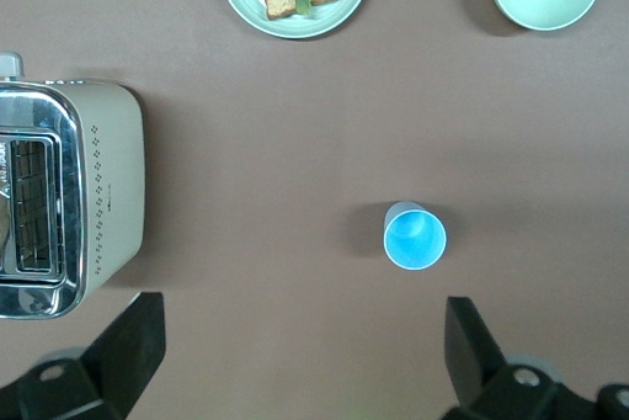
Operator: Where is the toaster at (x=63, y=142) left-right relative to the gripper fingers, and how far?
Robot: 26.6cm to the left.
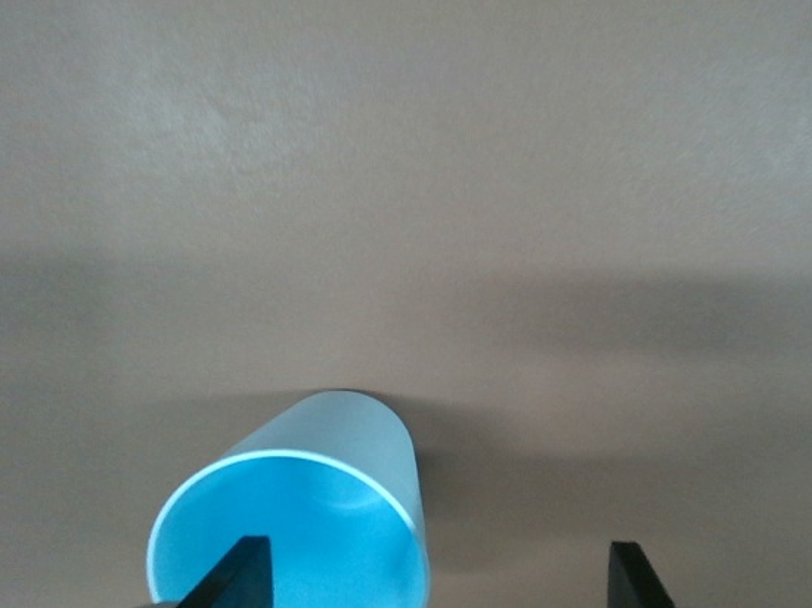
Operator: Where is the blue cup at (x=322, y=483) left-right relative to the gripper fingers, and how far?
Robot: 5.4cm to the left.
